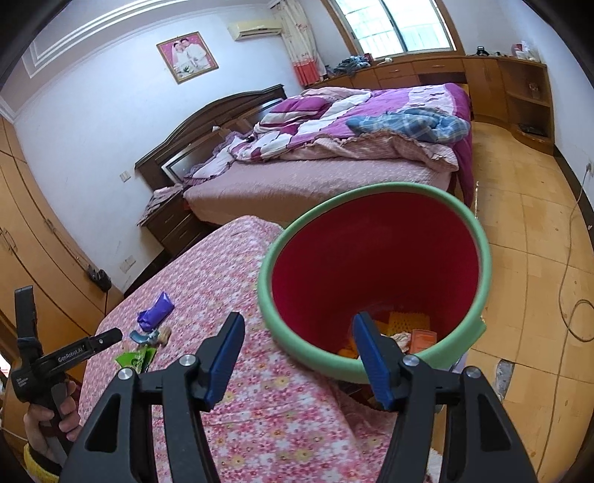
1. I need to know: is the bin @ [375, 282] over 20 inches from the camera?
No.
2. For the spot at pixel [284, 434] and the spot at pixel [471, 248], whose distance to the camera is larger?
The spot at pixel [471, 248].
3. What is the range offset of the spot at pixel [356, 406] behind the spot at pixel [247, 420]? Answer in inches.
Approx. 2.3 inches.
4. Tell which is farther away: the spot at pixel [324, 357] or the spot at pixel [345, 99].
The spot at pixel [345, 99].
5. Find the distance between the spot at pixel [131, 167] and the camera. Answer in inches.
Approx. 62.8 inches.
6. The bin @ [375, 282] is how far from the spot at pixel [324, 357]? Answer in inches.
Approx. 10.2 inches.
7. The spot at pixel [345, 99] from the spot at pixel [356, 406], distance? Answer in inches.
Approx. 73.2 inches.
